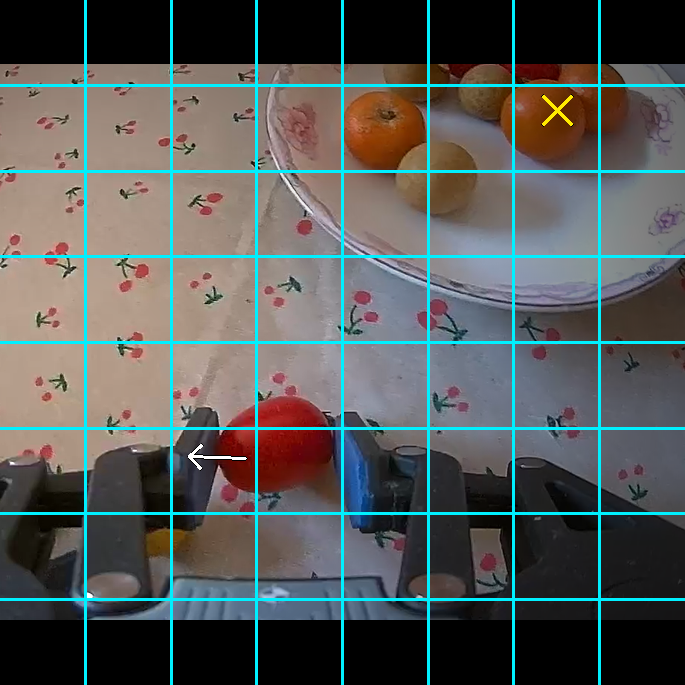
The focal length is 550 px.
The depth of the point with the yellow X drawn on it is 19.5 cm.
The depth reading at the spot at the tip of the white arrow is 10.6 cm.
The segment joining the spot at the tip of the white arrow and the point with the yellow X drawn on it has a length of 18.6 cm.
